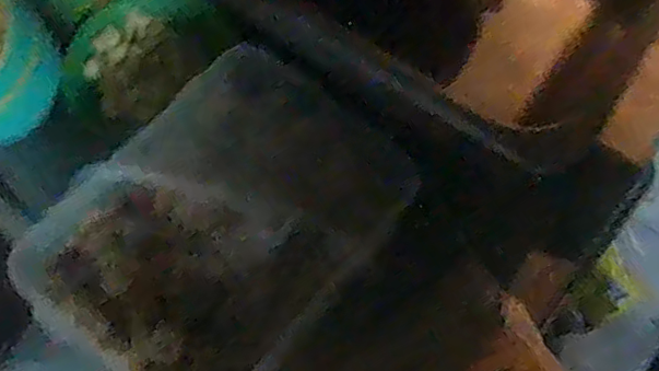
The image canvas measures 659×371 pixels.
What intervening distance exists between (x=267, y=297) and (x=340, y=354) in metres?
0.082

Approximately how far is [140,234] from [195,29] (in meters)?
0.232

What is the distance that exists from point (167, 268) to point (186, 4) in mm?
274

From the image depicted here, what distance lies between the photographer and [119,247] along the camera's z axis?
0.512 meters

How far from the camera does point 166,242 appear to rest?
52.3 cm

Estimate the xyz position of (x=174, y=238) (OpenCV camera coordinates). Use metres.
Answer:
(-0.133, 0.045, 0.523)

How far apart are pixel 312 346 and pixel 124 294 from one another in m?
0.165

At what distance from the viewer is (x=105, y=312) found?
0.497 metres

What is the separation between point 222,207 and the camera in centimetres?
53.4

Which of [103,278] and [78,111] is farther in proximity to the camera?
[78,111]

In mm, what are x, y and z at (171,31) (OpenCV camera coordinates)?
(-163, -158, 629)

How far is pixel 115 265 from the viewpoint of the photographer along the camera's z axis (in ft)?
1.667

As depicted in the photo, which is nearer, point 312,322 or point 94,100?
point 312,322

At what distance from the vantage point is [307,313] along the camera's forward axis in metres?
0.538

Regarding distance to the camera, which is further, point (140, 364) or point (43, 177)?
point (43, 177)

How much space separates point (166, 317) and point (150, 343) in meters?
0.024

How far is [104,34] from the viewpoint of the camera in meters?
0.623

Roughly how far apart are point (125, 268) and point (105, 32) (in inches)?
10.15

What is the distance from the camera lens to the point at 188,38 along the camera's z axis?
0.632 m

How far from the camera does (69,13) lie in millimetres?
606

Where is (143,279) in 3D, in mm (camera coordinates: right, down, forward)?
(-156, 79, 513)
